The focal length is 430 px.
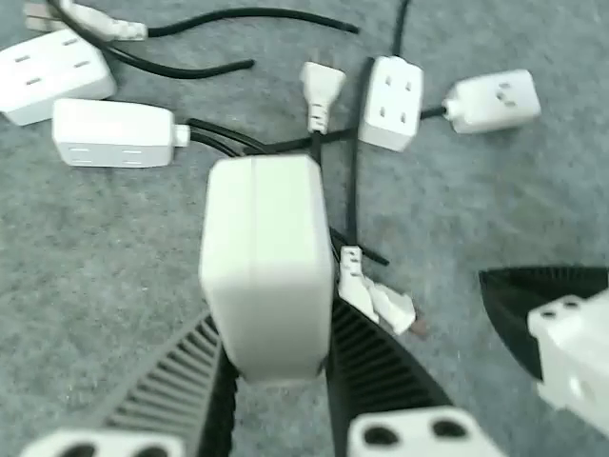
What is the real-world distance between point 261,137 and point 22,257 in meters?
0.130

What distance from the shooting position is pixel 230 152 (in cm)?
22.8

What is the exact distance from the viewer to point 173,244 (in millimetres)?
216

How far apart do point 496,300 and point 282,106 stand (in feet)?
0.502

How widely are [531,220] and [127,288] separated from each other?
0.798ft

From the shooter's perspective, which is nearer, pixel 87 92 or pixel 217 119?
pixel 87 92

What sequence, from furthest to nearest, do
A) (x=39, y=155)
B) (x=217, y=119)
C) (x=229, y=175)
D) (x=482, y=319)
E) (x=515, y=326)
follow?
(x=482, y=319)
(x=217, y=119)
(x=39, y=155)
(x=515, y=326)
(x=229, y=175)

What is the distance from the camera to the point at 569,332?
0.157 m

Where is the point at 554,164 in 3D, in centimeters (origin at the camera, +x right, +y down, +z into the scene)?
(16.8, -4.4, 28.9)

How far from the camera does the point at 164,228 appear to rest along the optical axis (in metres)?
0.216

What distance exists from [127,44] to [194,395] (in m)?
0.208

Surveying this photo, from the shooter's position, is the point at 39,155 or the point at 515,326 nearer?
the point at 515,326

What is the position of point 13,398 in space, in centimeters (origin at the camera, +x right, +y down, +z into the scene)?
(-12.6, 7.4, 18.7)

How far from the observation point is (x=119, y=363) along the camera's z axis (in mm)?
200

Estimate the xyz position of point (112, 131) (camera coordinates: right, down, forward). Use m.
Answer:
(-0.084, -0.043, 0.191)

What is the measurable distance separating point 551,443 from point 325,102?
0.777 ft

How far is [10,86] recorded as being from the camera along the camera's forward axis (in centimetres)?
19.1

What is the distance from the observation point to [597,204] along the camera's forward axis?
29.3 cm

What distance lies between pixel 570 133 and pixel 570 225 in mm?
66

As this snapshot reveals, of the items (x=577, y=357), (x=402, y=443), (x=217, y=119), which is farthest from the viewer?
(x=217, y=119)

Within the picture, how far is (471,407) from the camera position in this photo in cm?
24.2

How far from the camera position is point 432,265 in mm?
252

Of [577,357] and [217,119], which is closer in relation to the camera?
[577,357]
